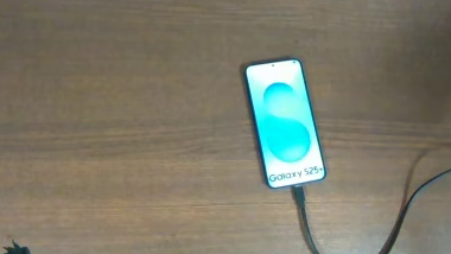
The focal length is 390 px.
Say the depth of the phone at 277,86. 492 millimetres
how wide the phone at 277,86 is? 77 millimetres
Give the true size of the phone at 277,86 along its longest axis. 161 millimetres
